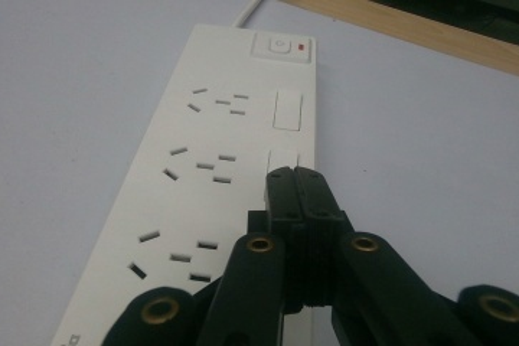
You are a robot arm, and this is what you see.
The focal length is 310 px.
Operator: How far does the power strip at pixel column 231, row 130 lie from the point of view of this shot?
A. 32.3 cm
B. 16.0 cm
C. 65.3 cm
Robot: B
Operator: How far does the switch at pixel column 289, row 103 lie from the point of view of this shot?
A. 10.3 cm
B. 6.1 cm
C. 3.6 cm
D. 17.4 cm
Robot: D
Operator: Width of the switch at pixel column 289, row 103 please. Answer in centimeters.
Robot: 1.3 cm
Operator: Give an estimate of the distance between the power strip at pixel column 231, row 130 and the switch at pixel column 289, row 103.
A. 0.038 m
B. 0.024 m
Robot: A
